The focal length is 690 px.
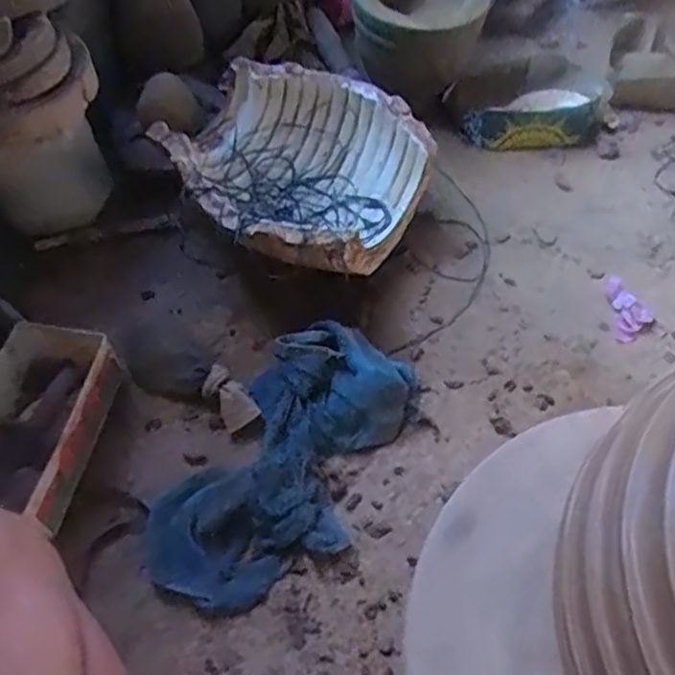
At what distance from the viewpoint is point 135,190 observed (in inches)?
40.89

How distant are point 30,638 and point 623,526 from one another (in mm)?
351

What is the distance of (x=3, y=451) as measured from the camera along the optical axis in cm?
79.0

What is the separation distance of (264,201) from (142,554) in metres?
0.51

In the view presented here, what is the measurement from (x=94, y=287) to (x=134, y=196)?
15.0 cm

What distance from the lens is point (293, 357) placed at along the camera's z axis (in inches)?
33.55

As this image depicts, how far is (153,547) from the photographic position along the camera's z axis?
778 mm

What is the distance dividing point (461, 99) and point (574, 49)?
31.2cm

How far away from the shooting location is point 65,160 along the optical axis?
1.01m

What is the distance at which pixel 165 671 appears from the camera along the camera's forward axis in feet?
2.38

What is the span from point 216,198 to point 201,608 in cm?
48.7

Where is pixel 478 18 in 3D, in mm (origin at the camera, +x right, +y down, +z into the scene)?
(215, -485, 1046)

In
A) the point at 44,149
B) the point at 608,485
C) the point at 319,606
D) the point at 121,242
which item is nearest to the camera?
the point at 608,485

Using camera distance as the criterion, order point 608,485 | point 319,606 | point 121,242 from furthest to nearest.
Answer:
point 121,242
point 319,606
point 608,485

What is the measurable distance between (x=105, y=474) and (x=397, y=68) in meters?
0.72

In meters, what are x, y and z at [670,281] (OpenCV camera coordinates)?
(0.479, -0.081, 0.989)

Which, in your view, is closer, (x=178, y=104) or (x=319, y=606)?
(x=319, y=606)

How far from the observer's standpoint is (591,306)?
966mm

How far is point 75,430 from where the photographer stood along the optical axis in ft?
2.55

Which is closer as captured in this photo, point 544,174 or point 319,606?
point 319,606

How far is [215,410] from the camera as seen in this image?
2.841 ft

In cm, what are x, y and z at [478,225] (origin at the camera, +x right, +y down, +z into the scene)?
(21.4, -16.9, 104.1)
